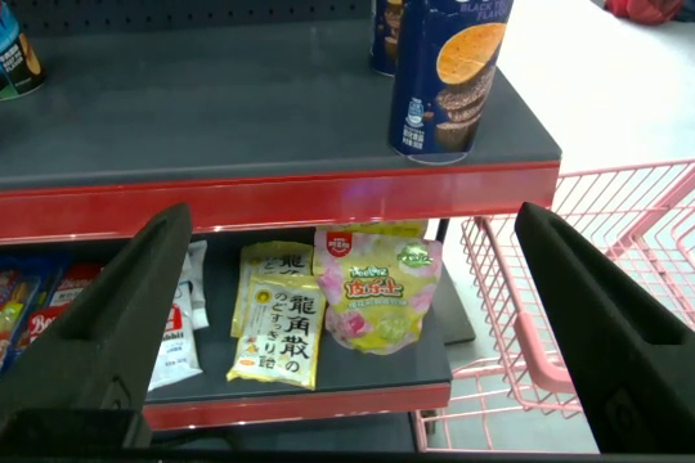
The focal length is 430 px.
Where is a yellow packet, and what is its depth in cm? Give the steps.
Pixel: (278, 342)
Opposite edges: (270, 381), (284, 275)
Span in the image = √((284 - 270)² + (381 - 275)²) = 107 px
Physical span ≈ 17.6 cm
Distance = focal length × physical span / span in the image = 430 × 17.6 / 107 = 70.7 cm
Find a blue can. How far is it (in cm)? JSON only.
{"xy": [453, 27], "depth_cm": 24.0}
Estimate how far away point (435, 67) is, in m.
0.256
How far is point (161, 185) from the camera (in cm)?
30.5
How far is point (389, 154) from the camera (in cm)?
31.1
